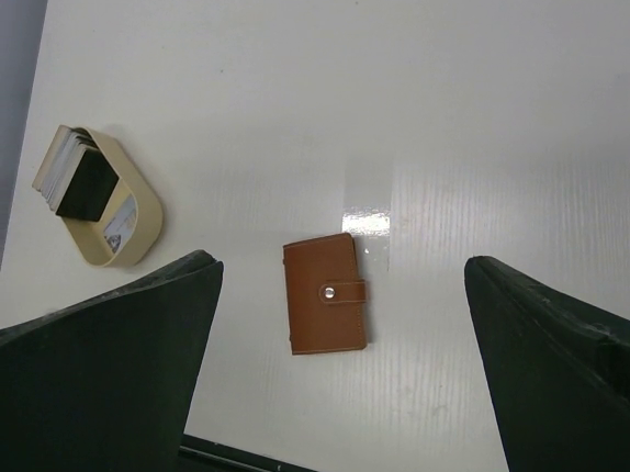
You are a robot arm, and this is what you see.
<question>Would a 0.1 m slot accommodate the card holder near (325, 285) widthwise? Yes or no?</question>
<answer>yes</answer>
